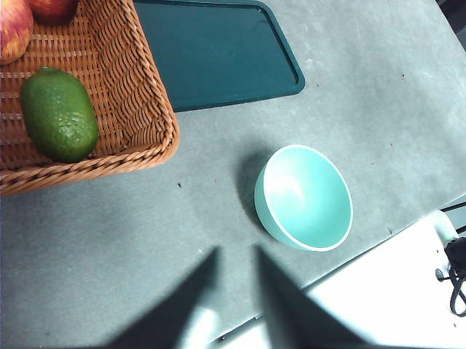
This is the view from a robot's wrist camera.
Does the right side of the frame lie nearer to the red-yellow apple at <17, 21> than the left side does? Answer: No.
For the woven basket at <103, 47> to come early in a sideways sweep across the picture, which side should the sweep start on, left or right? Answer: Left.
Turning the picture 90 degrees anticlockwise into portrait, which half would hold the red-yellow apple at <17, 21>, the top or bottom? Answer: Bottom.
